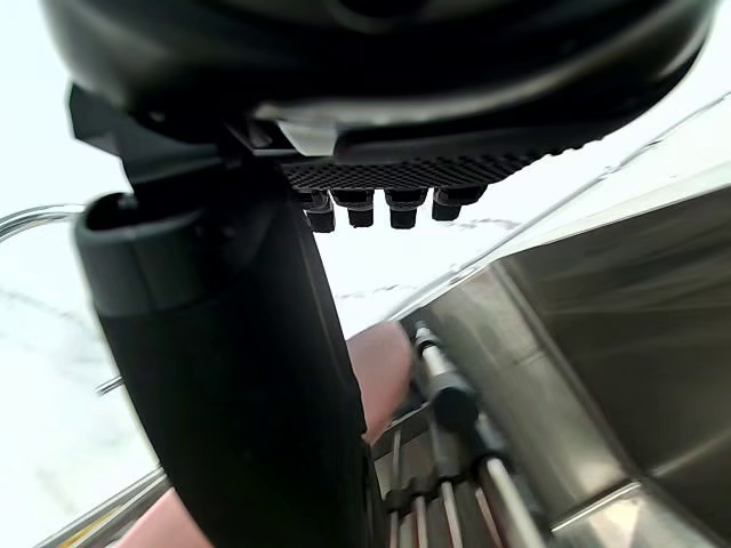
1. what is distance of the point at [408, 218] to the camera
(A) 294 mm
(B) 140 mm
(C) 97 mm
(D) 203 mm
B
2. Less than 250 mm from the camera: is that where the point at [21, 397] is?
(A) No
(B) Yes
A
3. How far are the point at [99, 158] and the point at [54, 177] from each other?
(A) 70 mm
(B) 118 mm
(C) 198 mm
A
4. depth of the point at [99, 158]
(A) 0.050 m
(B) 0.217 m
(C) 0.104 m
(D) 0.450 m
D
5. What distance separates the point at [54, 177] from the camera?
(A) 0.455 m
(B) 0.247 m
A
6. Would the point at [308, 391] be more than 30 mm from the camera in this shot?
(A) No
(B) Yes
B
